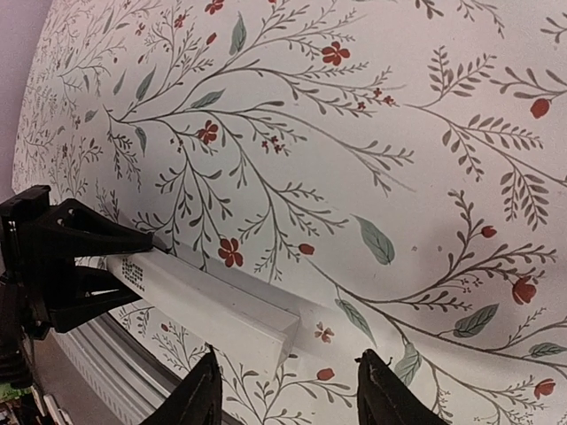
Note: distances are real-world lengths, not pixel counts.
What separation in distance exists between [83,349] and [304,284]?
32.4 cm

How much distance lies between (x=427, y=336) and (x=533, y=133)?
0.338 feet

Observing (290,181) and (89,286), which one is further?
(89,286)

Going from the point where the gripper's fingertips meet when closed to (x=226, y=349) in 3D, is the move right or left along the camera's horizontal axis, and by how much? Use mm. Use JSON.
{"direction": "left", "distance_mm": 32}

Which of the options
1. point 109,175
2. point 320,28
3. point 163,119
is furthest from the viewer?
point 109,175

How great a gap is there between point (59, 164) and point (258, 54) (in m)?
0.301

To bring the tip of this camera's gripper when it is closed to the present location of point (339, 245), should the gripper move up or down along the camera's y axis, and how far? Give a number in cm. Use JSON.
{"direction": "up", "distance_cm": 3.6}

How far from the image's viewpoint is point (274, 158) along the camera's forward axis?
15.6 centimetres

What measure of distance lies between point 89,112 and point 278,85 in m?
0.227

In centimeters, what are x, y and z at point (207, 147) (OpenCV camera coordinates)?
(-4.7, -3.8, 17.7)

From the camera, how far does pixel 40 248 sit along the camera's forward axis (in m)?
0.139

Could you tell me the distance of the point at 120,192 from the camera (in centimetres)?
22.5

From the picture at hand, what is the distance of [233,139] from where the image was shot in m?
0.168

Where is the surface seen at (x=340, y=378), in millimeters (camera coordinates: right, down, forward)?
(30, 89, 142)

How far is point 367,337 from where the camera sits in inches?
5.32

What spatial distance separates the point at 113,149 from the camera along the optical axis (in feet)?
0.757

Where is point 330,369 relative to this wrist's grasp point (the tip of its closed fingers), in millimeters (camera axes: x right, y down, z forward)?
(23, 32, 51)

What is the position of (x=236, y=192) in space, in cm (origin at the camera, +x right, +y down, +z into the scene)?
(-2.7, -1.0, 16.8)

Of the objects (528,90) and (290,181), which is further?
(290,181)

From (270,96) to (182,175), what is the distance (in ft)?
0.257

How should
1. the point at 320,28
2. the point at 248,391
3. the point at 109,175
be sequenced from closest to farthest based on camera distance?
the point at 320,28 < the point at 248,391 < the point at 109,175

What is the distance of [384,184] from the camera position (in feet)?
0.425

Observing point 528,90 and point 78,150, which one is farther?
point 78,150

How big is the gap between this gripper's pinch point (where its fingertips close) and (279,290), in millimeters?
65

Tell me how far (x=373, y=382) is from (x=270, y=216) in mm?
101

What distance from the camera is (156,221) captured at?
8.00 inches

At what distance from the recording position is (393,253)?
0.129m
